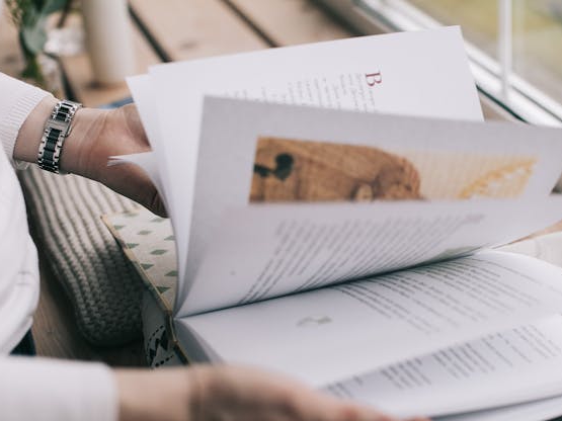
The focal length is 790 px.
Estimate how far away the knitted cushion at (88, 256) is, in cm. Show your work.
Edge pixels: (73, 175), (114, 347)
Actual size ≈ 15.0 cm
Size in the image = √((114 − 73)² + (347 − 175)²) = 177 px
Depth = focal length × actual size / size in the image = 790 × 15.0 / 177 = 66.9 cm
